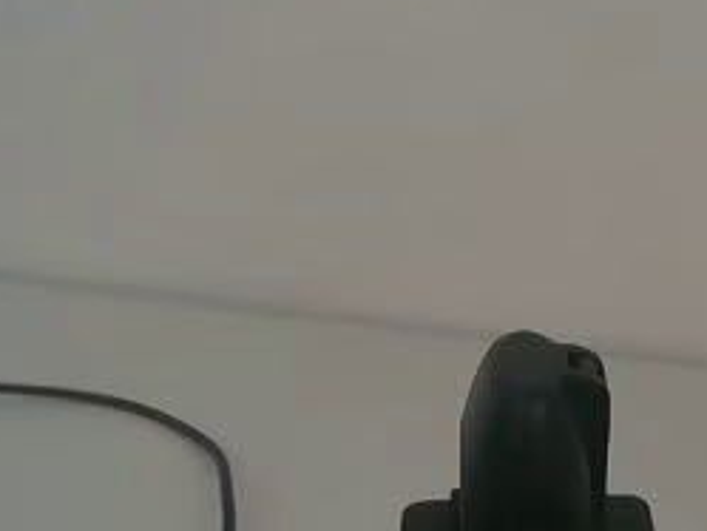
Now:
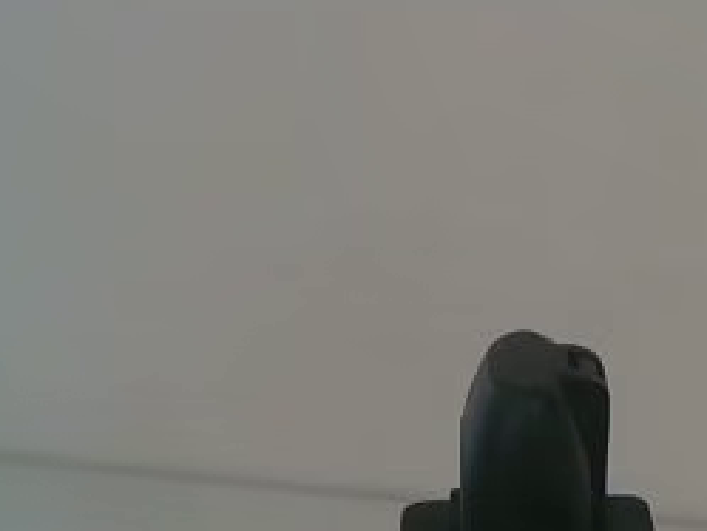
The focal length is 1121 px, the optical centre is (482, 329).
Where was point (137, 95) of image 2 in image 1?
out of view
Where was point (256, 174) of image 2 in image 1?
out of view
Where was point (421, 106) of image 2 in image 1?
out of view
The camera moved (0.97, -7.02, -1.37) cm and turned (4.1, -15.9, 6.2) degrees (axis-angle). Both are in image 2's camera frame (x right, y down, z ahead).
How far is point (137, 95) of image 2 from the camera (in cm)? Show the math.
In image 1: out of view, so can't triangulate
Estimated depth ~ 65.3 cm
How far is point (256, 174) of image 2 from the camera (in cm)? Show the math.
In image 1: out of view, so can't triangulate
Estimated depth ~ 64.2 cm
